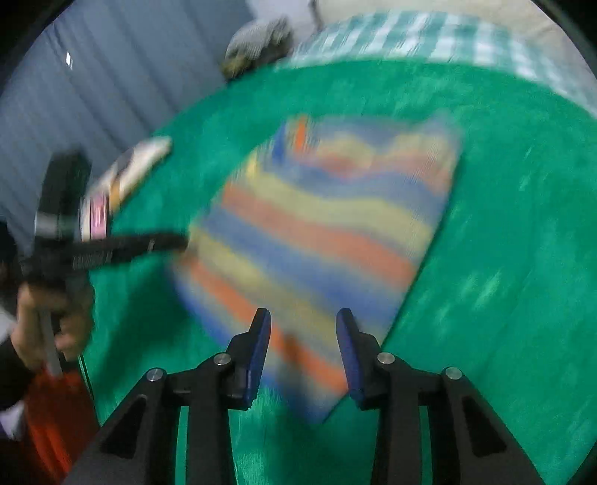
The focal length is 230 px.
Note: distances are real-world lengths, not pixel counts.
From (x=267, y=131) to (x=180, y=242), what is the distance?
0.211 metres

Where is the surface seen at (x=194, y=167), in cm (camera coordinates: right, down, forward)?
(-17.1, -14.2, 32.2)

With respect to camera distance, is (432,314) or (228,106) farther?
(228,106)

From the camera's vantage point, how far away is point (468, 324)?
0.305 feet

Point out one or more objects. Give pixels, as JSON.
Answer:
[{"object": "checked blanket", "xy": [428, 37]}]

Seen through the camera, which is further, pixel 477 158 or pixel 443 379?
pixel 477 158

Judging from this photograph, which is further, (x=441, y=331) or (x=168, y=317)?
(x=168, y=317)

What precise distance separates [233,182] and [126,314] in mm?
194

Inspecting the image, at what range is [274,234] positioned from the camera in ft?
0.566

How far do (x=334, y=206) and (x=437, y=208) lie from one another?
7.5cm

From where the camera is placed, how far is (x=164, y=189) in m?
0.328

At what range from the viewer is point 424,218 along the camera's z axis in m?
0.134

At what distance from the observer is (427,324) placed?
0.103 metres

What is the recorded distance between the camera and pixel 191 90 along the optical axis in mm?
1326

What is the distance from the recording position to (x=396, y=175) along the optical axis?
0.159 meters

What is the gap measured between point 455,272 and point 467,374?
59 millimetres

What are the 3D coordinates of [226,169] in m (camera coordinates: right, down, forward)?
(-0.096, -0.112, 0.272)

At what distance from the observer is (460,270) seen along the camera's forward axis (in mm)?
109
